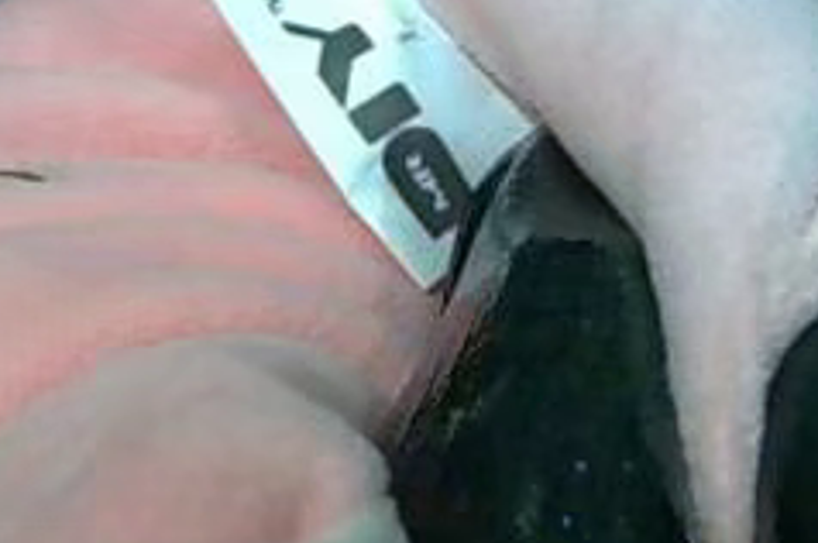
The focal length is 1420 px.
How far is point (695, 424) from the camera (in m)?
0.067
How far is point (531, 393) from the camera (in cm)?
6.4
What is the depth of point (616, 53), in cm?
8.7
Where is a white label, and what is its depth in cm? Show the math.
Position in the image: (362, 97)
Edge pixels: (309, 153), (451, 39)
Size in the image = sqrt((451 - 309)^2 + (153 - 39)^2) = 182 px
Real size: about 1.4 cm
Depth = focal length * real size / size in the image = 1420 * 1.4 / 182 = 10.9 cm
